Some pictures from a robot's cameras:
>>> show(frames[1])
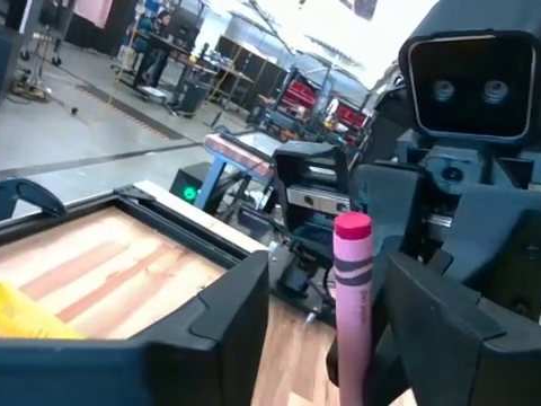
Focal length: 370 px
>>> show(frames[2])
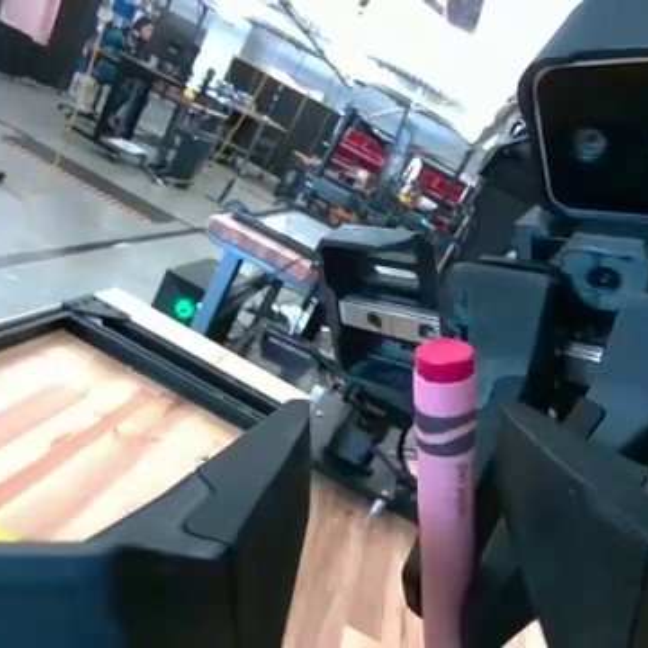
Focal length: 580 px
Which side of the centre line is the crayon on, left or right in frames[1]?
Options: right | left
right
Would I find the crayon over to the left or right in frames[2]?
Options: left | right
right
